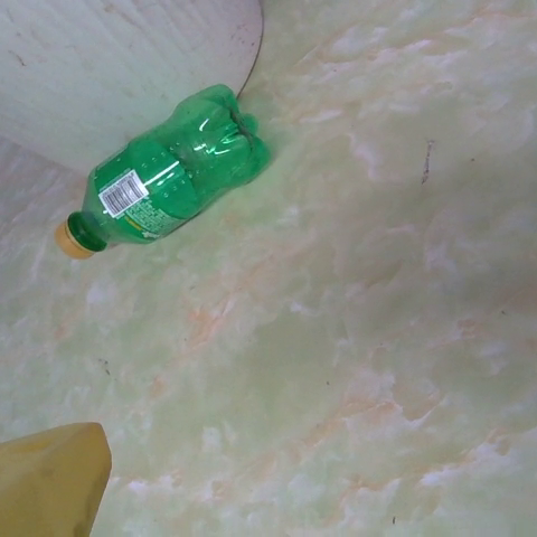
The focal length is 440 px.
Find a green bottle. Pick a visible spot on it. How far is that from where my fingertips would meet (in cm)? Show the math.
Where the fingertips would meet: pixel (324, 439), depth ≈ 9.3 cm
Green bottle: pixel (205, 151), depth ≈ 25.4 cm
Forward = object depth − fingertip depth = 25.4 − 9.3 = 16.1 cm
Right of the fingertips ≈ -6.7 cm
Down from the fingertips ≈ -10.5 cm
Straight-line distance = √(forward² + right² + down²) = √(16.1² + (-6.7)² + (-10.5)²) = 20.4 cm
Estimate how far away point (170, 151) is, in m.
0.259
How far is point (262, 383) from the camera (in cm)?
24.0
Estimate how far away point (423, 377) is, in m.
0.201
